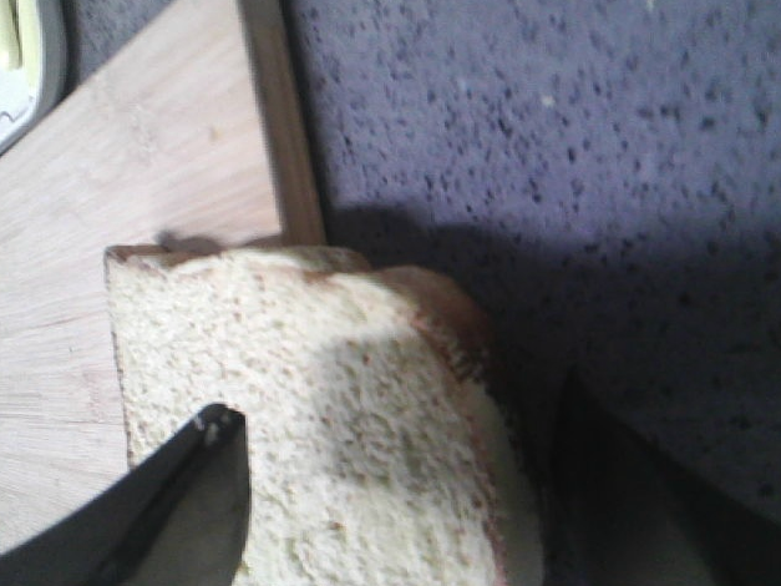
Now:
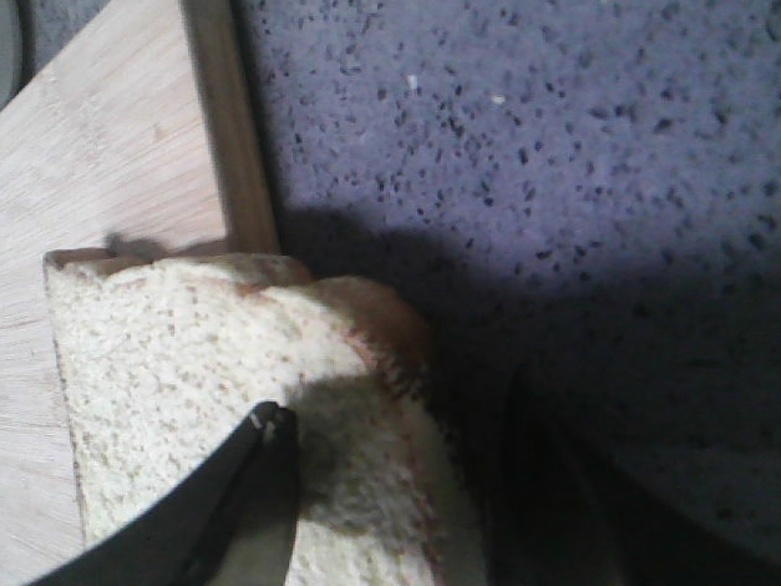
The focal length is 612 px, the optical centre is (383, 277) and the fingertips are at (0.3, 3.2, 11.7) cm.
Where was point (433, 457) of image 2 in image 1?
[494, 439]
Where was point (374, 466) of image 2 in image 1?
[436, 447]
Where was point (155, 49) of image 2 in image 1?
[211, 54]
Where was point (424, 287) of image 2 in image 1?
[471, 280]
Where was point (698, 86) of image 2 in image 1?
[740, 87]
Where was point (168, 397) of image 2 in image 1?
[232, 382]
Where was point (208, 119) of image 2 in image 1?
[264, 120]
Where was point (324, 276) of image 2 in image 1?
[383, 266]
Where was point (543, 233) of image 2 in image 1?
[591, 228]
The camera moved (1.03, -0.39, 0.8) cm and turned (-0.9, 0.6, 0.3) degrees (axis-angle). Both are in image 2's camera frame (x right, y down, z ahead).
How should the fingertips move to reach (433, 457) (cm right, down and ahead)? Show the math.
Same point in image 1: (494, 439)
Lens distortion: small
With the camera's turn undone = (494, 439) rotated by (0.9, -0.6, -0.3) degrees = (488, 428)
Disparity in x = 488 - 433 = 55 px
Pixels from centre = 488 - 383 = 105 px
Depth = (focal length * move right - pixels from centre * move ahead) / disparity = (612 * 1.03 - 105 * 0.8) / 55 = (630.36 - 84) / 55 = 546.36 / 55 = 9.9 cm
Right of the camera = (x - centre x) * depth / focal length = (433 - 383) * 9.9 / 612 = 0.8 cm
Down from the camera = (y - centre y) * depth / focal length = (457 - 277) * 9.9 / 612 = 2.9 cm
Offset = (right, down, depth) - fingertips = (0.8, 2.9, 9.9) - (0.3, 3.2, 11.7) = (0.5, -0.3, -1.8) cm
Between the fingers? yes
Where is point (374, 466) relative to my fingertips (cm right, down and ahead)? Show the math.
Same point in image 1: (436, 447)
Lens distortion: small
With the camera's turn undone = (436, 447) rotated by (0.9, -0.6, -0.3) degrees = (430, 436)
Disparity in x = 430 - 374 = 56 px
Pixels from centre = 430 - 383 = 47 px
Depth = (focal length * move right - pixels from centre * move ahead) / disparity = (612 * 1.03 - 47 * 0.8) / 56 = (630.36 - 37.6) / 56 = 592.76 / 56 = 10.6 cm
Right of the camera = (x - centre x) * depth / focal length = (374 - 383) * 10.6 / 612 = -0.2 cm
Down from the camera = (y - centre y) * depth / focal length = (466 - 277) * 10.6 / 612 = 3.3 cm
Offset = (right, down, depth) - fingertips = (-0.2, 3.3, 10.6) - (0.3, 3.2, 11.7) = (-0.5, 0.1, -1.1) cm
Between the fingers? yes
